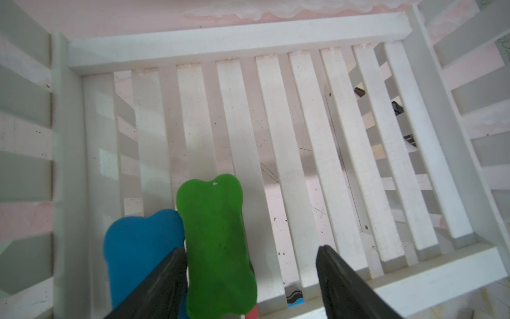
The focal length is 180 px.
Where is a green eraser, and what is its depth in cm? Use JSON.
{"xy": [222, 291], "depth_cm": 9.4}
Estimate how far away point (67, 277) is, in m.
0.092
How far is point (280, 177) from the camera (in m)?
0.130
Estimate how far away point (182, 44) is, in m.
0.131
